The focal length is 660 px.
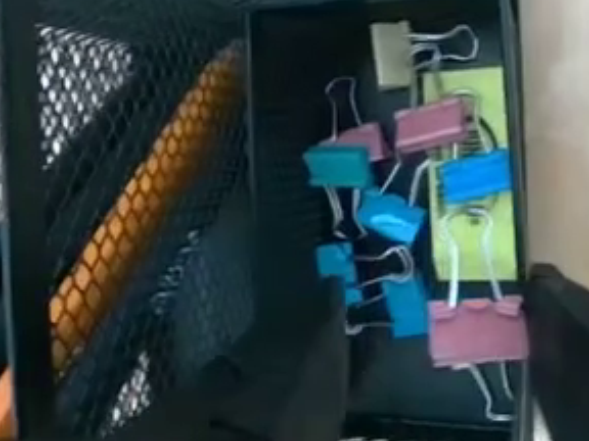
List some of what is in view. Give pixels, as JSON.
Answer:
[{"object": "orange pencil", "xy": [127, 241]}]

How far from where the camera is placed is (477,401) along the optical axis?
0.164 m

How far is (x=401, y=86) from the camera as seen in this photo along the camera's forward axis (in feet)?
0.514

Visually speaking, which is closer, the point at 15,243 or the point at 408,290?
the point at 15,243

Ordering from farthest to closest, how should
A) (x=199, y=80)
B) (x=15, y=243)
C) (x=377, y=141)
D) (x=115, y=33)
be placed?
(x=377, y=141) > (x=199, y=80) > (x=115, y=33) > (x=15, y=243)

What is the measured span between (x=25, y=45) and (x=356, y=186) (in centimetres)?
9.1

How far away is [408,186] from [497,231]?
0.080 feet

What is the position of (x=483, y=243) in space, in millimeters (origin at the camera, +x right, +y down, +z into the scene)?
(44, 6, 152)

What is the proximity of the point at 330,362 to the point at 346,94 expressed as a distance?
8.9cm

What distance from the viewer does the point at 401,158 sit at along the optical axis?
0.524 feet

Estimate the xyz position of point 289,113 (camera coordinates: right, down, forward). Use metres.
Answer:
(-0.001, -0.025, 0.156)

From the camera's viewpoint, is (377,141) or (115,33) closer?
(115,33)

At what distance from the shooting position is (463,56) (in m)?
0.149

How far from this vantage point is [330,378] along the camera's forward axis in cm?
9.4

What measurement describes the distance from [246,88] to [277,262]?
0.040m

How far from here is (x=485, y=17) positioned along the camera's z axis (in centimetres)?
14.6

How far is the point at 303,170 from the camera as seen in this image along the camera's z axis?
0.162m

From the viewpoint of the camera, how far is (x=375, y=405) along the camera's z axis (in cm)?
17.4
